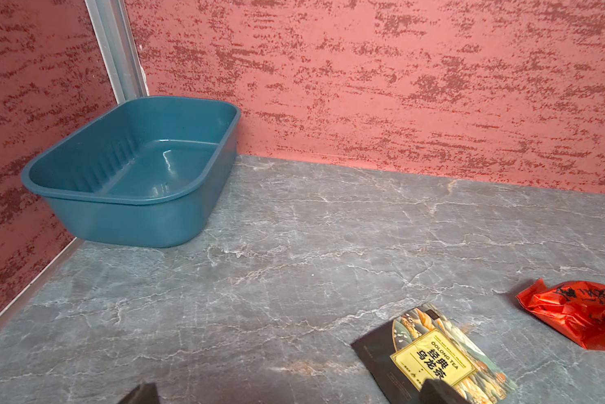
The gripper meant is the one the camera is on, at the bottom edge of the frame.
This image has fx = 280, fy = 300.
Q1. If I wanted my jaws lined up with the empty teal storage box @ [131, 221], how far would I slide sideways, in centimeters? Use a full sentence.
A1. The horizontal offset in the image from the tool tip to the empty teal storage box @ [131, 221] is 14.1 cm left.

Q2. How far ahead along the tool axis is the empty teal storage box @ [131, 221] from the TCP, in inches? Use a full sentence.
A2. Ignoring sideways offset, the empty teal storage box @ [131, 221] is ahead of the fingertips along the gripper's pointing direction by 6.4 in.

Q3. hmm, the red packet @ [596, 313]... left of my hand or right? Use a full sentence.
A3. Aligning the TCP with the red packet @ [596, 313] requires a shift to the right.

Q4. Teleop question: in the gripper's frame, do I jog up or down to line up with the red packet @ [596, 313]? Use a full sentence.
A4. For pointing at the red packet @ [596, 313], the required vertical shift in gripper coordinates is down.

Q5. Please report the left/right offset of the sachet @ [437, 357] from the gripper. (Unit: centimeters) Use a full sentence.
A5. For the fingers to line up with the sachet @ [437, 357], the hand should shift 11.1 cm right.

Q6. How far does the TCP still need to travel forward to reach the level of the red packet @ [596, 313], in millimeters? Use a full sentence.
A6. Only counting the approach direction, the red packet @ [596, 313] is forward of the fingertip plane by 103 mm.

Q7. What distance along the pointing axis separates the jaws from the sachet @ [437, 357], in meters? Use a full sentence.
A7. Looking down the gripper's axis, the fingertips are behind the sachet @ [437, 357] by 0.085 m.

